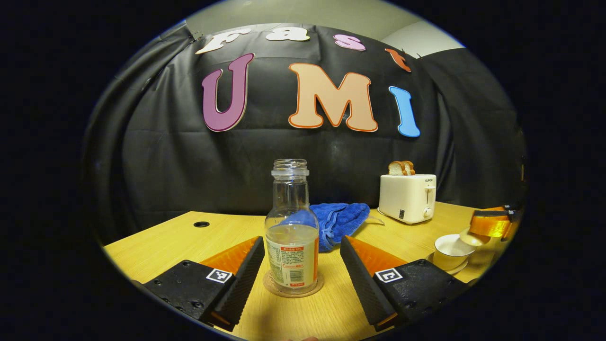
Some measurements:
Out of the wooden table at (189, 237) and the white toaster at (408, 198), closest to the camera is the wooden table.
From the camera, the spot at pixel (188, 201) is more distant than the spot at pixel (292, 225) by 0.31 meters.
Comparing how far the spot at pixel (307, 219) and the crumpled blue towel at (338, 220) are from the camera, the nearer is the spot at pixel (307, 219).
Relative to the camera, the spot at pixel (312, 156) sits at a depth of 0.47 meters.
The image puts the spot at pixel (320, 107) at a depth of 0.45 meters.
